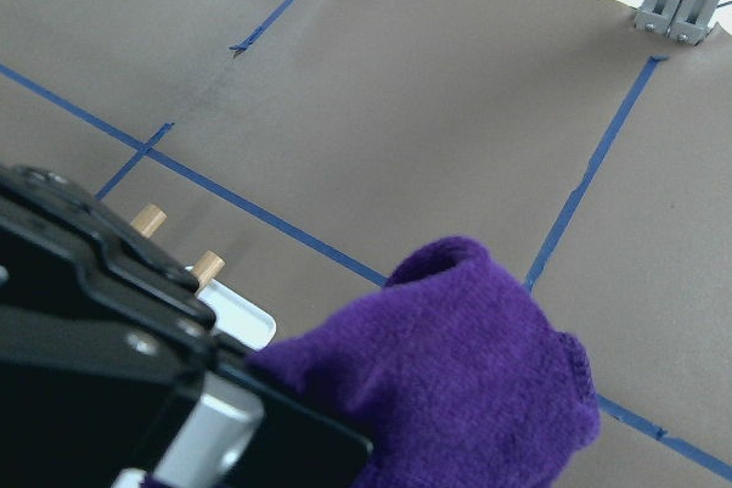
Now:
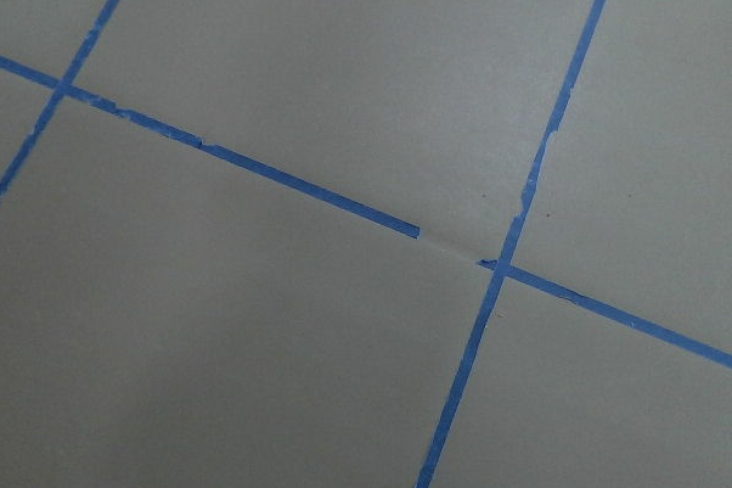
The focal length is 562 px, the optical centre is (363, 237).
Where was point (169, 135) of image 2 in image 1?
[620, 418]
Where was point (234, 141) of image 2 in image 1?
[701, 437]
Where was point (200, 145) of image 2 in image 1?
[660, 437]
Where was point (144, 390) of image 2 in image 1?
out of view
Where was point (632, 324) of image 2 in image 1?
out of view
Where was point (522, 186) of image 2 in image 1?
out of view
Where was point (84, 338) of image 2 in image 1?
out of view
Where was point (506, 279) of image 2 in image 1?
out of view
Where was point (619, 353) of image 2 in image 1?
out of view
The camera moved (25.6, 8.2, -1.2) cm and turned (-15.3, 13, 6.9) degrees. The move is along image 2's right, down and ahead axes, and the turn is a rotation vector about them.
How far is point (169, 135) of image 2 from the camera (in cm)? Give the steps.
Match in image 1: (620, 418)
Lens distortion: small
Without the rotation = (620, 418) rotated by (15.3, -13, -6.9) degrees = (480, 234)
Disparity in x = 480 - 169 = 311 px
Pixels from centre = 480 - 363 = 117 px
Depth = (focal length * move right - pixels from centre * move ahead) / disparity = (562 * 25.6 - 117 * (-1.2)) / 311 = (14387.2 - (-140.4)) / 311 = 14527.6 / 311 = 46.7 cm
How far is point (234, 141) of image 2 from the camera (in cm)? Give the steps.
Match in image 1: (701, 437)
Lens distortion: small
Without the rotation = (701, 437) rotated by (15.3, -13, -6.9) degrees = (545, 239)
Disparity in x = 545 - 234 = 311 px
Pixels from centre = 545 - 363 = 182 px
Depth = (focal length * move right - pixels from centre * move ahead) / disparity = (562 * 25.6 - 182 * (-1.2)) / 311 = (14387.2 - (-218.4)) / 311 = 14605.6 / 311 = 47.0 cm
